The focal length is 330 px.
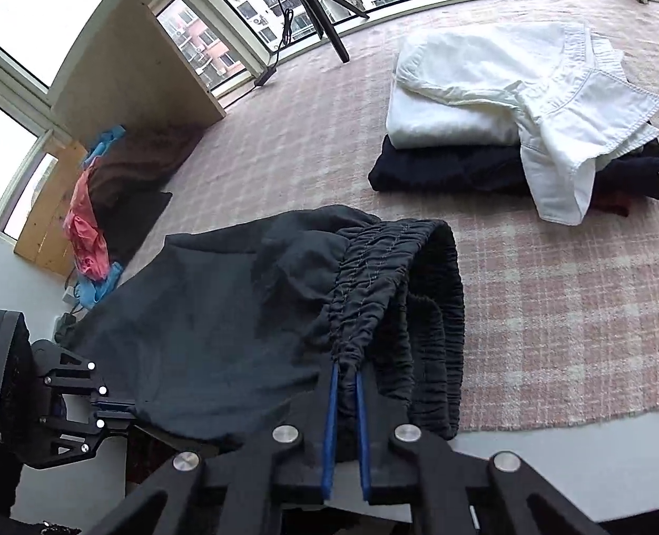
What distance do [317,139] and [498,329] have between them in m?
0.310

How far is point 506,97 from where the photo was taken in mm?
191

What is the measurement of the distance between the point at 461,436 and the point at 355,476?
0.078m

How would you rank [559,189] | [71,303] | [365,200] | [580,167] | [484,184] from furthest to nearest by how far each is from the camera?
[71,303], [365,200], [484,184], [559,189], [580,167]

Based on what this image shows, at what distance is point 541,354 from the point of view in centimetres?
16.2

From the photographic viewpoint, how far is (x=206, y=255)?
1.186 feet

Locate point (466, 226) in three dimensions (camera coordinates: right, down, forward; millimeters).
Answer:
(104, -32, 228)

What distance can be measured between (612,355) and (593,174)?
11.5 centimetres

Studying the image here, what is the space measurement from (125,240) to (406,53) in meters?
0.608

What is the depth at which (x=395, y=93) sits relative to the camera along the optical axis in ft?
0.869

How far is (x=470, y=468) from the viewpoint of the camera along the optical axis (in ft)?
0.195

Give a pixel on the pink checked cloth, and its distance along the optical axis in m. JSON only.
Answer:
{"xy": [582, 303], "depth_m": 0.159}

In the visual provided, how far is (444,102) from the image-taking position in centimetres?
23.6

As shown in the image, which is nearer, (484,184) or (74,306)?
(484,184)

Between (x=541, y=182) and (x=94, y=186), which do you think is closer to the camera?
(x=541, y=182)

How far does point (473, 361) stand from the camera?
0.605 ft

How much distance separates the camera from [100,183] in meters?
0.542

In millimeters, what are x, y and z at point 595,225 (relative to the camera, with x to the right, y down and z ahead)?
(189, -33, 171)
